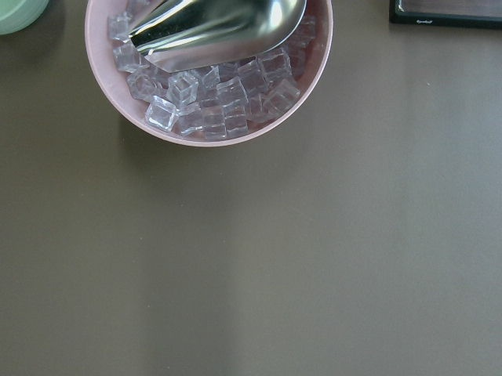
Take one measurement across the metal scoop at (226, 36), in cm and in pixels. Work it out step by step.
Real span: about 13.0 cm
Endpoints: (129, 36), (288, 36)
Span in pixels = 288 - 129 = 159 px
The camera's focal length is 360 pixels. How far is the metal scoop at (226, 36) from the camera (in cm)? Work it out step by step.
Depth = focal length * real span / span in pixels = 360 * 13.0 / 159 = 29.4 cm
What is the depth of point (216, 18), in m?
0.282
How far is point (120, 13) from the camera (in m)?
0.318
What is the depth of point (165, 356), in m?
0.366
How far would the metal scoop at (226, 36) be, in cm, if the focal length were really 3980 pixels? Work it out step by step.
Depth = focal length * real span / span in pixels = 3980 * 13.0 / 159 = 325.4 cm
